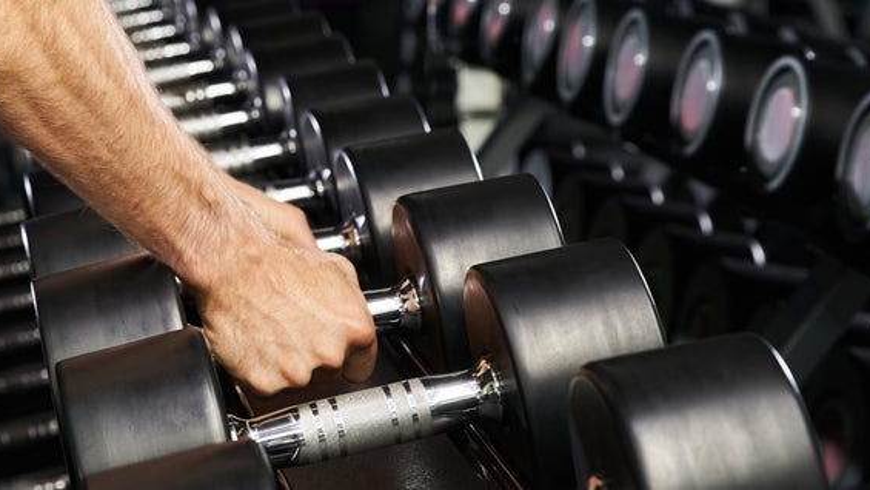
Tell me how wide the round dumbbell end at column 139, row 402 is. 7.8 centimetres
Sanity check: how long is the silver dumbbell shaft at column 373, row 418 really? 13.6 centimetres
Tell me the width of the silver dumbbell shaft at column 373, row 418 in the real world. 2.9 centimetres
